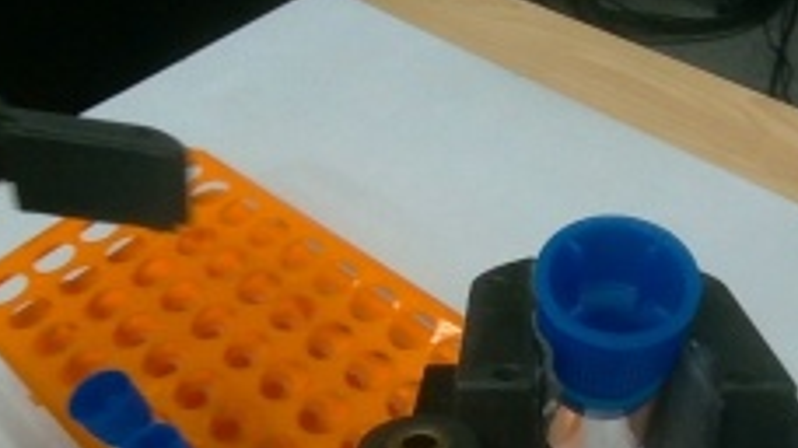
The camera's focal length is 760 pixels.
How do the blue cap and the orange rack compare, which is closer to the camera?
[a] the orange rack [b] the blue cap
b
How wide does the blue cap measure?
1.8 cm
